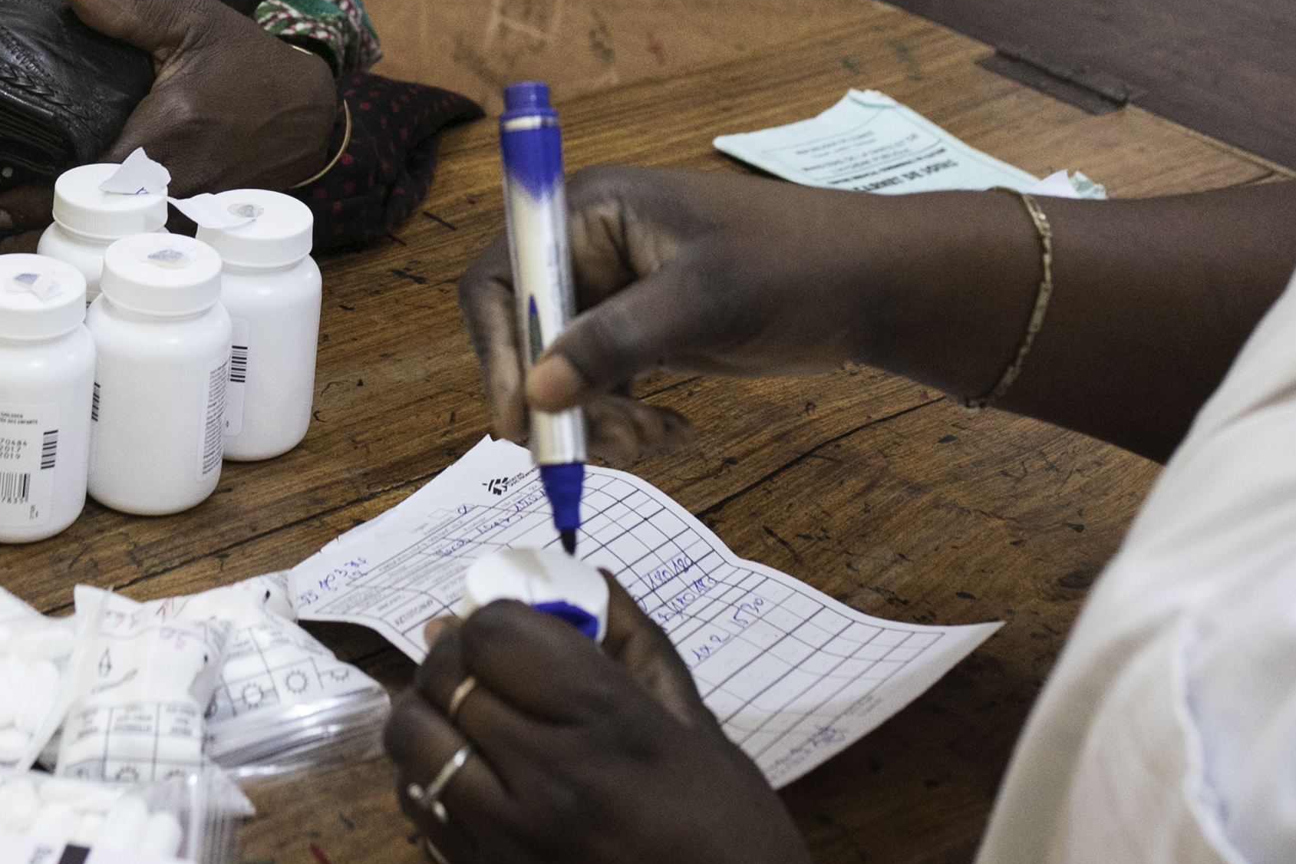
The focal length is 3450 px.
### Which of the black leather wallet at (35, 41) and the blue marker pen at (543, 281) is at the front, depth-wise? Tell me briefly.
The blue marker pen is closer to the camera.

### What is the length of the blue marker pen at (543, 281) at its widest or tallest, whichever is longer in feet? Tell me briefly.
About 0.5 feet, I think.

